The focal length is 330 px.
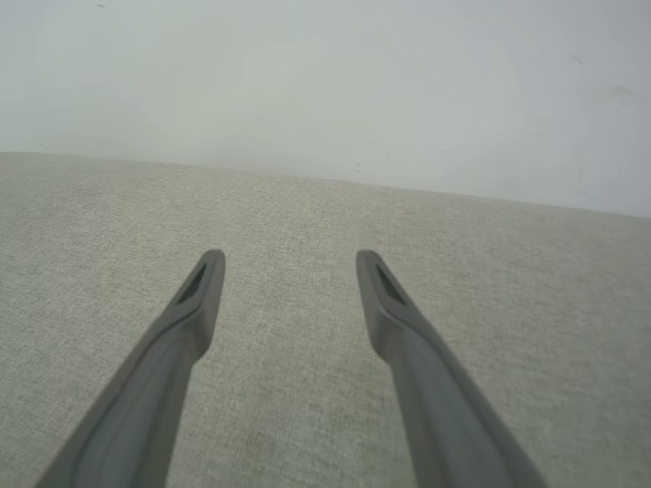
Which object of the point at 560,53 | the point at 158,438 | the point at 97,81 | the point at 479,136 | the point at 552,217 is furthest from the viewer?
the point at 97,81

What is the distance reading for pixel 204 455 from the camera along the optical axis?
0.126 m

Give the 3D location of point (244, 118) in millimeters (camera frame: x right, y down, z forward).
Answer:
(-120, -186, 480)

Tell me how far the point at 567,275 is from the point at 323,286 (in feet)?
0.511

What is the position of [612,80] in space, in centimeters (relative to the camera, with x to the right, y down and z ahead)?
(30.7, -17.5, 37.2)

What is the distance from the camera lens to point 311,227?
0.253 metres

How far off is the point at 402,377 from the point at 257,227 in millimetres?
191

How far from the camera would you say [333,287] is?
201 mm

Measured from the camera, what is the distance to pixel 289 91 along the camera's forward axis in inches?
17.46

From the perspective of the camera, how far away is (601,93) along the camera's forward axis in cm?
38.1

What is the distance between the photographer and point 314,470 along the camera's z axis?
0.413 ft

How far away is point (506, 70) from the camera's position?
38.6 cm

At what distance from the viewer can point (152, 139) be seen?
534 mm

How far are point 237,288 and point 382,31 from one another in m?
0.351

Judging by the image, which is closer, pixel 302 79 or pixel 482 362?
pixel 482 362

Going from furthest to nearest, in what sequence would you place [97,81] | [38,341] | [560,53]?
[97,81] → [560,53] → [38,341]

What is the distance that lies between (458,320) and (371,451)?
8.6 centimetres

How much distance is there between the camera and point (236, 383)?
0.150 meters

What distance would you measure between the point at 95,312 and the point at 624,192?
57.9 cm

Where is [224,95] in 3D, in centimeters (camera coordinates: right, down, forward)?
(-14.7, -21.7, 46.4)

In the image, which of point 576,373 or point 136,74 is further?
point 136,74

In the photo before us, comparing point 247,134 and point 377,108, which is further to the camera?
point 247,134

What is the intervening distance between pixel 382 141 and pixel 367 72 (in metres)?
0.090
